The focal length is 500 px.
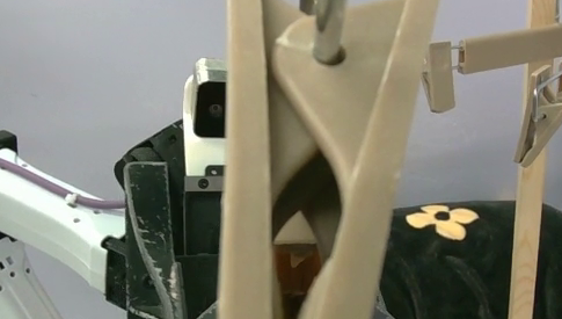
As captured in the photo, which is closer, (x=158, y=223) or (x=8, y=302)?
(x=158, y=223)

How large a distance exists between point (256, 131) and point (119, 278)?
1.123 feet

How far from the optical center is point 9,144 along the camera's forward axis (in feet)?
1.63

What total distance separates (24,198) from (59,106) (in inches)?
15.07

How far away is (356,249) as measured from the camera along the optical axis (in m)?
0.07

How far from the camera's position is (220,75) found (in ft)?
0.93

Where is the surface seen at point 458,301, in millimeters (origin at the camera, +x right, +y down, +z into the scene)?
(219, 174, 596)

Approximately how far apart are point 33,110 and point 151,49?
205 mm

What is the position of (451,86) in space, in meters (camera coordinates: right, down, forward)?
(0.138, -0.059, 0.404)

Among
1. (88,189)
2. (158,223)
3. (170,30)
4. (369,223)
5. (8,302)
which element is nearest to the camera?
(369,223)

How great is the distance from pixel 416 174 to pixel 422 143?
5.5cm

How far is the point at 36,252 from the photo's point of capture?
84.5 cm

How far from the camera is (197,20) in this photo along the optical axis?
745 mm

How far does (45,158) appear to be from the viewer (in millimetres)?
798

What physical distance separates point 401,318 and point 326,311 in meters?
0.58

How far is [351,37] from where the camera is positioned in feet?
0.31

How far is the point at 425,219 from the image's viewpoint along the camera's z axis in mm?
689

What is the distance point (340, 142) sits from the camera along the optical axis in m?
0.08

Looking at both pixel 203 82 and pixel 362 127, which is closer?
pixel 362 127

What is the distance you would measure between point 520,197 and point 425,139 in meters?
0.31

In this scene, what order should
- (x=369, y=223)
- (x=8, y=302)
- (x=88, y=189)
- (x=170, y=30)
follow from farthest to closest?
1. (x=88, y=189)
2. (x=170, y=30)
3. (x=8, y=302)
4. (x=369, y=223)

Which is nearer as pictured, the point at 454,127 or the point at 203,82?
the point at 203,82

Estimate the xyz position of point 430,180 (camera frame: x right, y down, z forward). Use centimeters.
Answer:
(25.3, 3.6, 83.6)
